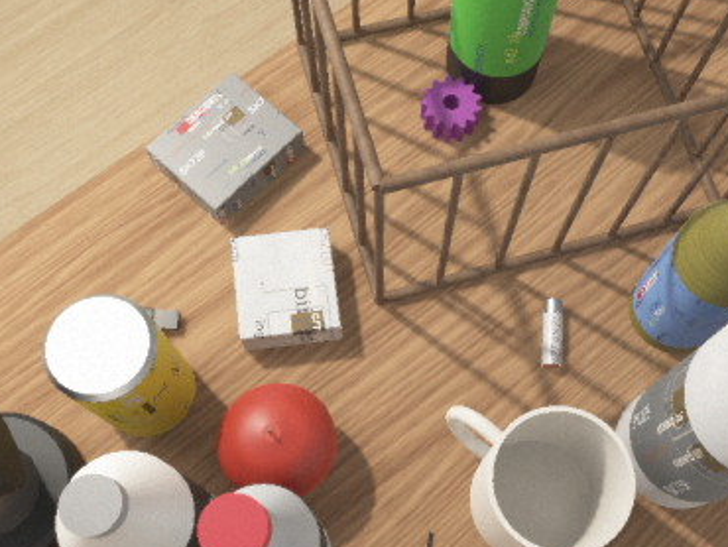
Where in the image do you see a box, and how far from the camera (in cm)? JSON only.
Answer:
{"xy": [286, 290], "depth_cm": 63.7}

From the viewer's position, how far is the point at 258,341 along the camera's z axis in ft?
2.08

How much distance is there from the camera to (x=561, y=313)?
0.65 m

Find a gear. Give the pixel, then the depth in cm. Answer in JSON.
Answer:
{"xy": [451, 109], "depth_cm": 72.0}

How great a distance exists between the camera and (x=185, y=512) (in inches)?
19.21

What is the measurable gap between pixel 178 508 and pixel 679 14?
1.640 ft

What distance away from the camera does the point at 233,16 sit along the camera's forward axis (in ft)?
5.08

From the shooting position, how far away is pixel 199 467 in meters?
0.63

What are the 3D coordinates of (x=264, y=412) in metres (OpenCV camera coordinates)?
(-0.062, 0.088, 0.567)

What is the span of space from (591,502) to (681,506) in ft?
0.20

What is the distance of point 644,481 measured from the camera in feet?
1.92

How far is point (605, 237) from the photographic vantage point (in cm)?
66.9

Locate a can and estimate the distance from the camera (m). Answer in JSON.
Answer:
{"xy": [119, 364], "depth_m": 0.526}

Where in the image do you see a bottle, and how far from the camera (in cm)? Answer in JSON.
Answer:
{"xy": [132, 522], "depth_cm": 45.7}

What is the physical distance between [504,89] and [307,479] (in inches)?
13.39

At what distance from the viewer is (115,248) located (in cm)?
68.4

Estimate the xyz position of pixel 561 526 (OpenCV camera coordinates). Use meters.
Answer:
(0.137, 0.175, 0.601)
